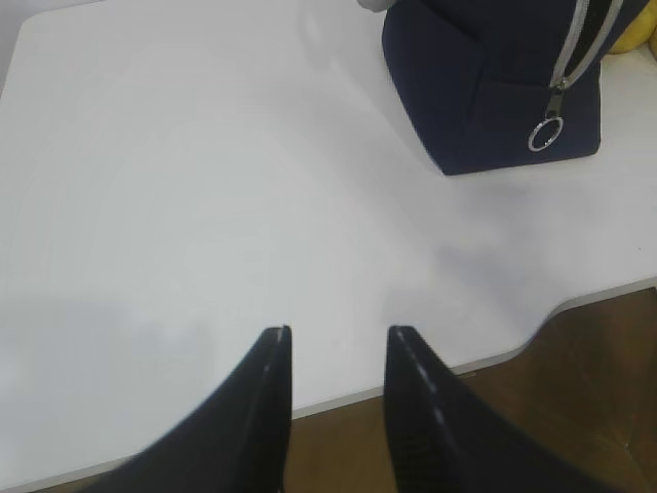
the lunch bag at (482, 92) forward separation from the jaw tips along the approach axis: 291 millimeters
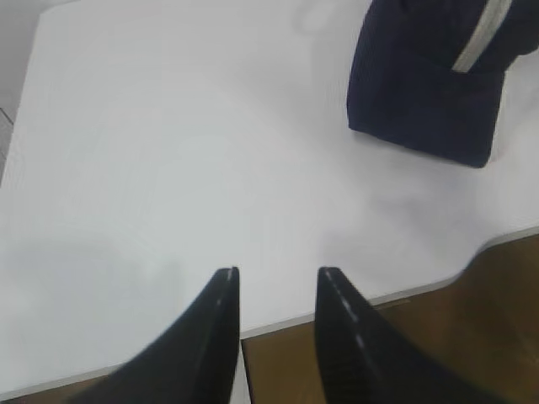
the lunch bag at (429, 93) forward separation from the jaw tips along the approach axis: 292 millimeters
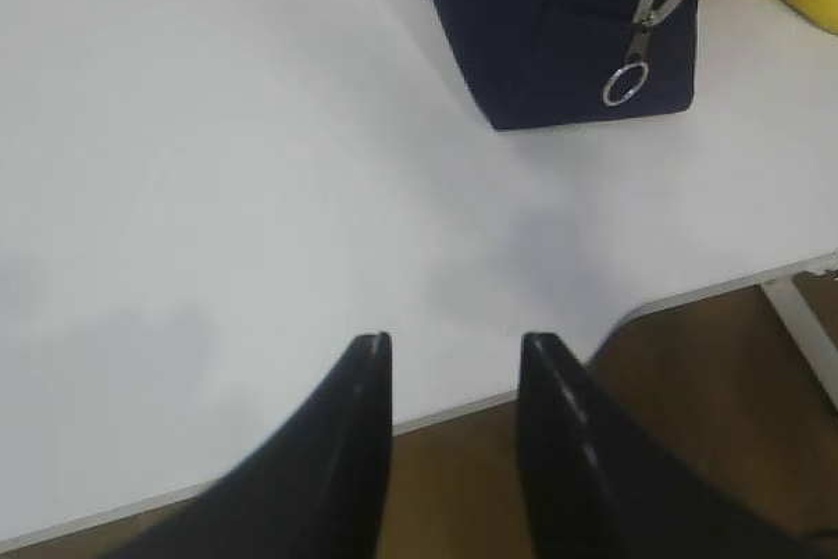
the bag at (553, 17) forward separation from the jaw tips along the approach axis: 287 millimeters
